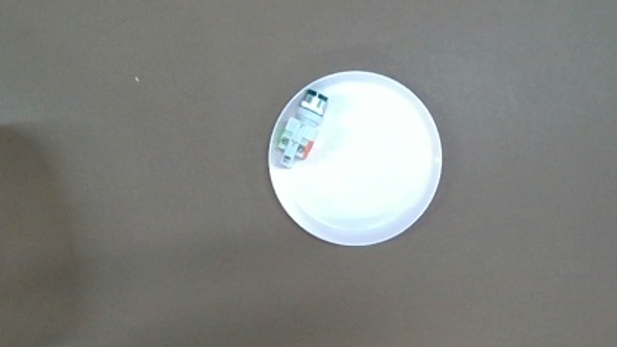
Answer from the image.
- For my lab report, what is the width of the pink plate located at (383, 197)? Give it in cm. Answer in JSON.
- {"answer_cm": 18.4}
